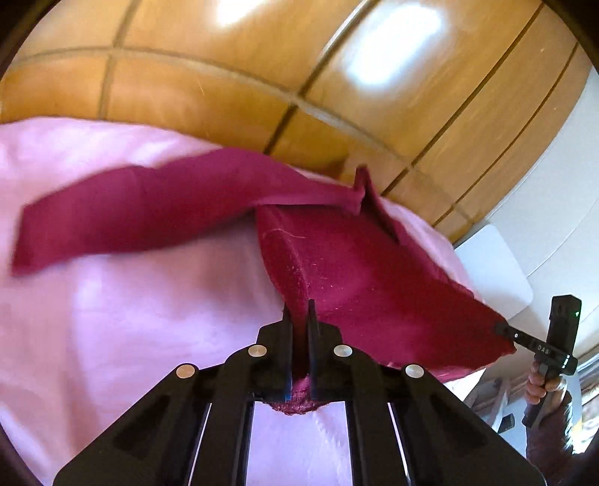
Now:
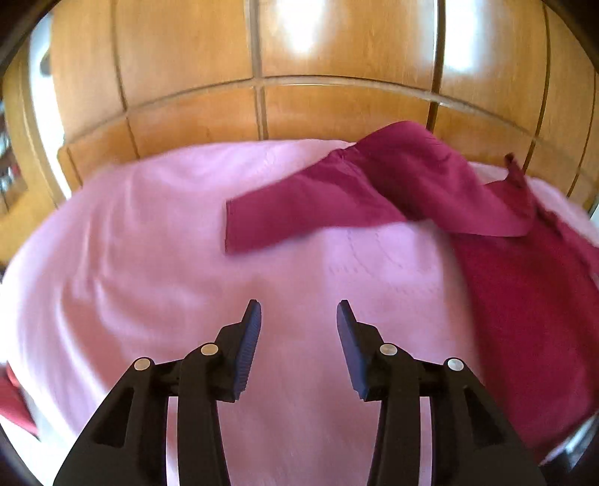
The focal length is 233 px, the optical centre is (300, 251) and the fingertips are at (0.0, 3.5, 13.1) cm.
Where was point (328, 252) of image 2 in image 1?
[80, 287]
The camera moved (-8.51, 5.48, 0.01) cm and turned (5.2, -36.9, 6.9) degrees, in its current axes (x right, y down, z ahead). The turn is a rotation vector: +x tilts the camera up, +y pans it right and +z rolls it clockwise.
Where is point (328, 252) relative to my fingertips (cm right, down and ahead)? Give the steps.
Same point in image 1: (80, 287)
Lens distortion: too large to triangulate
Estimated depth ~ 20.9 cm
Right of the camera = (x - centre x) * depth / focal length = (328 - 300) * 20.9 / 233 = 2.5 cm
Down from the camera = (y - centre y) * depth / focal length = (252 - 251) * 20.9 / 233 = 0.1 cm
Offset = (right, down, depth) - fingertips = (2.5, 0.1, 20.9) - (0.0, 3.5, 13.1) = (2.5, -3.4, 7.8) cm
Is that point where the fingertips would close? no
